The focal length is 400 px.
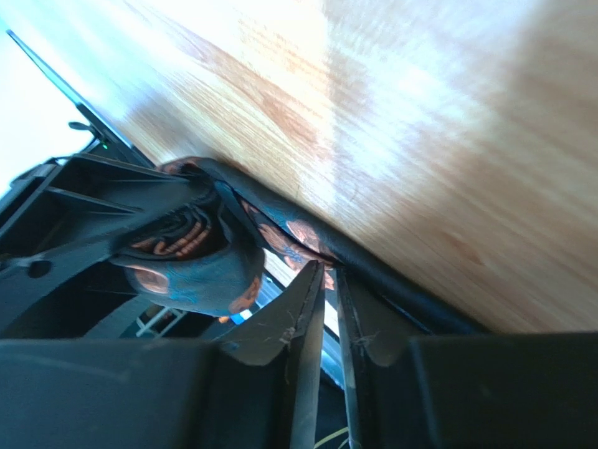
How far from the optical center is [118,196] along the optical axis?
7.92 inches

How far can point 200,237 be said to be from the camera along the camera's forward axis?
17.6 centimetres

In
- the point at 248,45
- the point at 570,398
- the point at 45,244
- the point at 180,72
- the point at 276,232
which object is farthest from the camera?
the point at 45,244

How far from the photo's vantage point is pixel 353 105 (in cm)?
7.1

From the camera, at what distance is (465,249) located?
7.6 centimetres

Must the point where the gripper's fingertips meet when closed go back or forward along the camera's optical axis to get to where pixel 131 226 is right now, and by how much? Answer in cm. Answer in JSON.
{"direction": "forward", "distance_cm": 2.3}

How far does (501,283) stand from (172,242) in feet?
0.448

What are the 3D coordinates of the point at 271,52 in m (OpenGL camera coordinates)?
(-0.005, 0.034, -0.080)

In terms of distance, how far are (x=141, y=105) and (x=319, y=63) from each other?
197 mm

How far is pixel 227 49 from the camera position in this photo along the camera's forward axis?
0.095 m

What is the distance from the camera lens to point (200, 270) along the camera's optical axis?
0.568 feet

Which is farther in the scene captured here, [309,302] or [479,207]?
[309,302]

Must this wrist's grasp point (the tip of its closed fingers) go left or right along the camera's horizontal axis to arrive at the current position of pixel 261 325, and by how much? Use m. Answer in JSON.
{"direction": "left", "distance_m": 0.020}

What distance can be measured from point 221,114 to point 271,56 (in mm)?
58

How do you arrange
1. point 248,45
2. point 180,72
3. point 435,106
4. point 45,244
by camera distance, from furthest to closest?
1. point 45,244
2. point 180,72
3. point 248,45
4. point 435,106

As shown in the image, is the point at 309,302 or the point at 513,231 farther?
the point at 309,302

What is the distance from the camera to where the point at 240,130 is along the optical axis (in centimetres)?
13.2

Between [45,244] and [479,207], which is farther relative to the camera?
[45,244]

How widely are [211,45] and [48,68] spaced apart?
62.9 centimetres

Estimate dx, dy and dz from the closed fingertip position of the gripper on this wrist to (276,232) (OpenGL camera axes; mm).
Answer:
(-21, 14, -14)

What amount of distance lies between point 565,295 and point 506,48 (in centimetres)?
4.3

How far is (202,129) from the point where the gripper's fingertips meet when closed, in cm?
7.9

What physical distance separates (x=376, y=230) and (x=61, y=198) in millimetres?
165

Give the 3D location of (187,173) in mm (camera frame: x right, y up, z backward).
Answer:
(-53, 25, -196)

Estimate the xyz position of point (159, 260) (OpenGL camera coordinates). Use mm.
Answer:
(-57, -15, -171)

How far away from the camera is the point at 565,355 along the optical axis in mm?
32

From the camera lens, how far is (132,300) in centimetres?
21.3
